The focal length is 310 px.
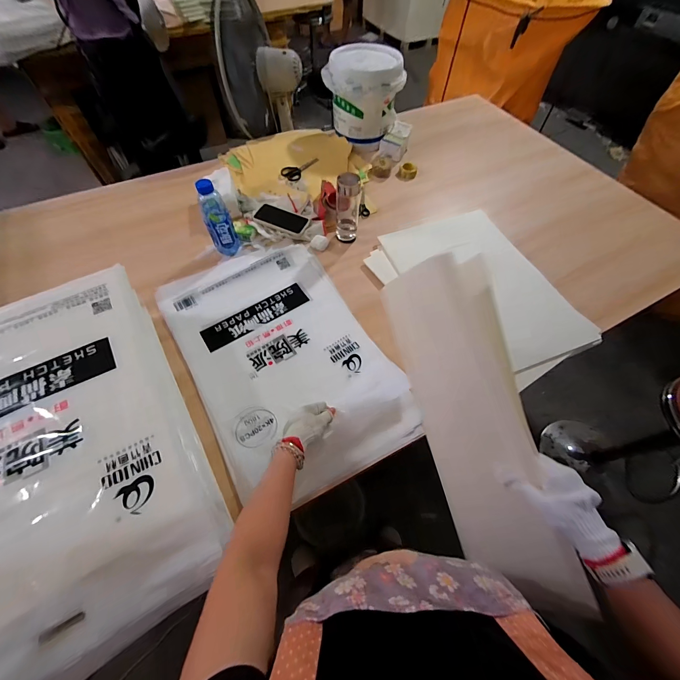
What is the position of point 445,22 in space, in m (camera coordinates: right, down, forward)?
(0.609, -1.827, 1.755)

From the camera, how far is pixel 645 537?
4.645 ft

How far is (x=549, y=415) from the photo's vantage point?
142.1cm

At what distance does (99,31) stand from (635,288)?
2.364 m

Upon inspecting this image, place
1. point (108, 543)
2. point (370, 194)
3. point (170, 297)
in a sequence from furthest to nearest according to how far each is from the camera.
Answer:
point (370, 194) > point (170, 297) > point (108, 543)

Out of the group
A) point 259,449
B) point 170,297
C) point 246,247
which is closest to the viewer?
point 259,449

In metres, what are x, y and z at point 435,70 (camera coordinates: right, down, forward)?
(0.598, -1.684, 1.906)

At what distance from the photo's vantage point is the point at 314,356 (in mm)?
730

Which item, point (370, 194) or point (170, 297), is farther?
point (370, 194)

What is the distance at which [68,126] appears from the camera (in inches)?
69.05

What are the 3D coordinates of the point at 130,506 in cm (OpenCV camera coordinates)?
(-28.5, 22.6, 41.5)

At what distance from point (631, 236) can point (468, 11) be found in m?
1.522

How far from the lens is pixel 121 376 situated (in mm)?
508

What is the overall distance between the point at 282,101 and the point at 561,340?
50.52 inches

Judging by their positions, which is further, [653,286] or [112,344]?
[653,286]

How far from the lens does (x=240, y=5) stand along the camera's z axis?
3.247 ft

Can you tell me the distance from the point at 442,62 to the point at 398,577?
8.169 feet

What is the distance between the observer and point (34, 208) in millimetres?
945

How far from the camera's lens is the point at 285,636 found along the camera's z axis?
9.30 inches

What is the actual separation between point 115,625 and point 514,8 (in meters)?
2.534

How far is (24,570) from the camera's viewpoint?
1.228 feet

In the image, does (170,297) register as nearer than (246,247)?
Yes

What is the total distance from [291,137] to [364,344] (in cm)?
90.9
